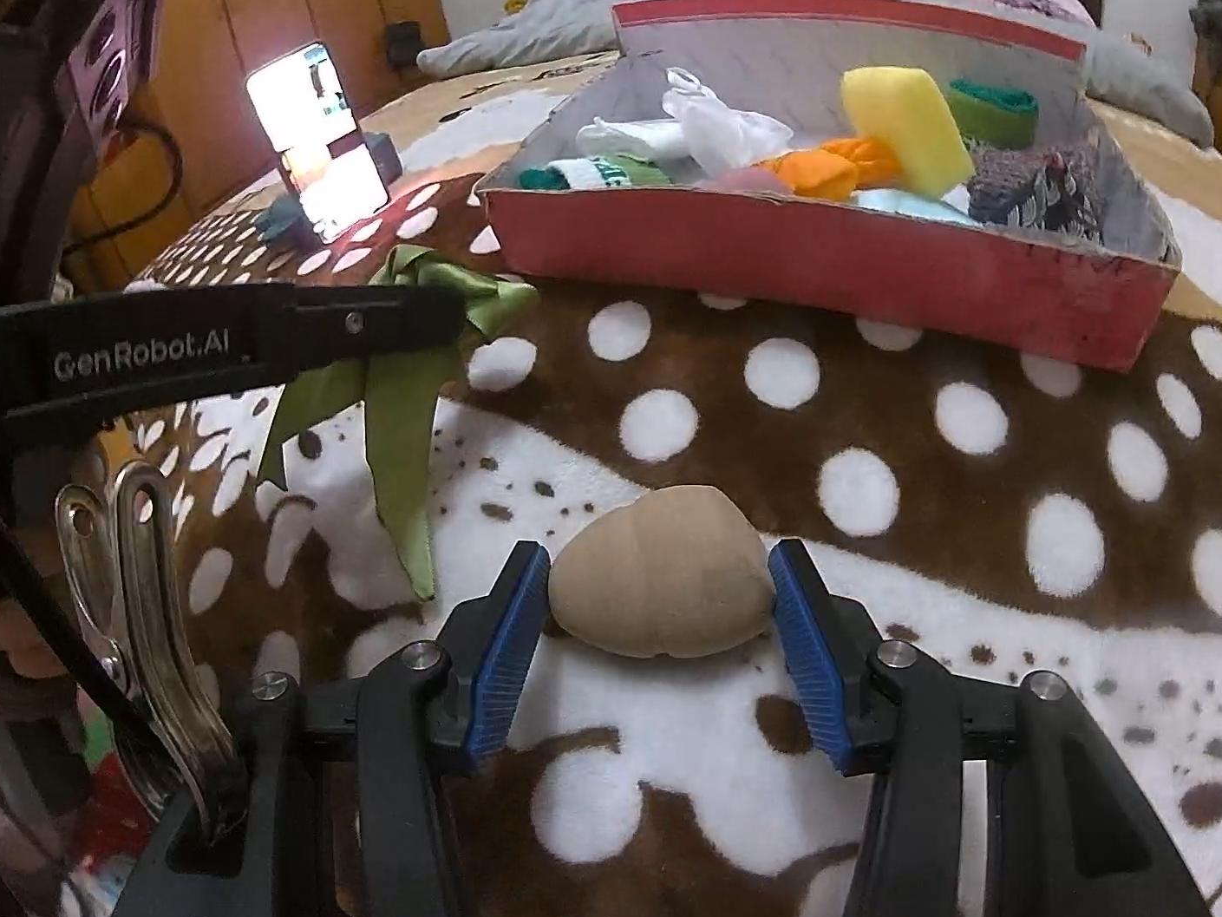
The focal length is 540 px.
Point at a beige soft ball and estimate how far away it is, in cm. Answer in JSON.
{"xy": [661, 575], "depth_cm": 10.8}
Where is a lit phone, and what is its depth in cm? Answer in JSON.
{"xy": [323, 137], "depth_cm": 30.9}
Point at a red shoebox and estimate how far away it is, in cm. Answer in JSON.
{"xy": [834, 267], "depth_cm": 17.2}
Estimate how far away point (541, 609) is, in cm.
10.9
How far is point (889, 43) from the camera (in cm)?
21.9
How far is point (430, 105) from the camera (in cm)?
72.4
